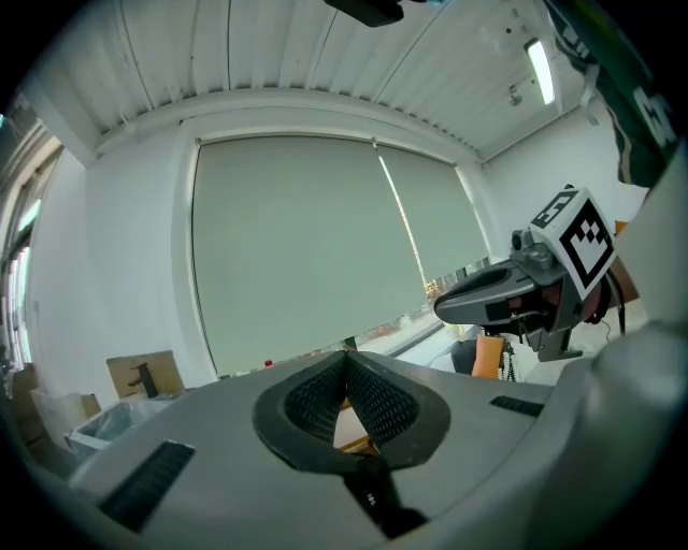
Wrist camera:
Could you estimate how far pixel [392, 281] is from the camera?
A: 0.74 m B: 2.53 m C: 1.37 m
C
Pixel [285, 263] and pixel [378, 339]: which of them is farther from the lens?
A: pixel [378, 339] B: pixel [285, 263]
A
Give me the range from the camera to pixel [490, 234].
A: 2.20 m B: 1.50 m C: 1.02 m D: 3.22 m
A
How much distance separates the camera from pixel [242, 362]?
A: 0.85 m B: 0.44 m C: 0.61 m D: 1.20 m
A
